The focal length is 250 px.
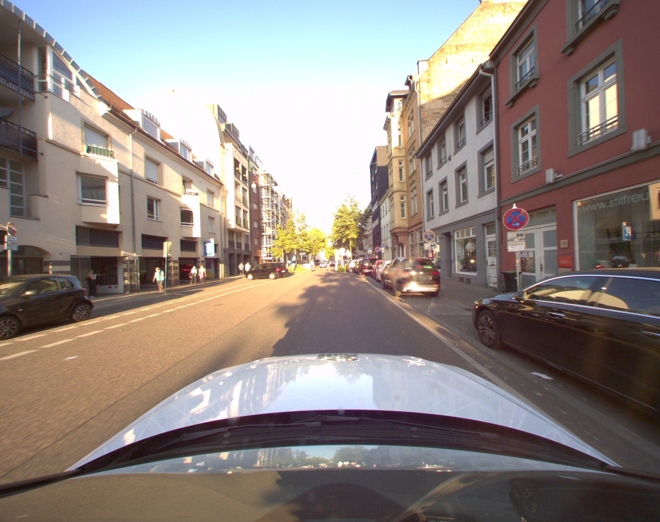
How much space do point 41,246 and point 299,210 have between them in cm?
3569

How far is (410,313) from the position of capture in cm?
710

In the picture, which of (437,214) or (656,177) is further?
(437,214)

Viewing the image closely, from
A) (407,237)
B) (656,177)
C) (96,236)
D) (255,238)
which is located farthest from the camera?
(255,238)

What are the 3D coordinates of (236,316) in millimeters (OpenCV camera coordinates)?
(-2894, 1661, 7284)

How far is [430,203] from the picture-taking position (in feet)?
61.8

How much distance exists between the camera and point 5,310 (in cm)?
613

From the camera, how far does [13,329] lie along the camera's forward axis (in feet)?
20.4

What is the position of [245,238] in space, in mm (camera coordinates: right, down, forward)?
(-12740, -2905, 35283)

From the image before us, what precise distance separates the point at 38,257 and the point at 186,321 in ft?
37.3

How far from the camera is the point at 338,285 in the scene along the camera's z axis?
15807 mm

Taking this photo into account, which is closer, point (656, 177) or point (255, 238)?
point (656, 177)

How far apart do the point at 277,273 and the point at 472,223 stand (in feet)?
54.8

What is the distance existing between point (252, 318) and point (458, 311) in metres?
6.07

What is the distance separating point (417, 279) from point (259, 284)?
13518 millimetres

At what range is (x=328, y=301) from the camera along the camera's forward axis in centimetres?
931

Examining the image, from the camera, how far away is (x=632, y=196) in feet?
19.2

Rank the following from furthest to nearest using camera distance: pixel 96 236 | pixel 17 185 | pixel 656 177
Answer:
pixel 96 236
pixel 17 185
pixel 656 177

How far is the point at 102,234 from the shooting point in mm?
15532

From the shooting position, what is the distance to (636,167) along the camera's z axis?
5.67 m

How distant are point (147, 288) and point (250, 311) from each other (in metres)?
16.0

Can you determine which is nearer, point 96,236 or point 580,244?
point 580,244

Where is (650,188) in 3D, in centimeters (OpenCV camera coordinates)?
(777, -173, 607)
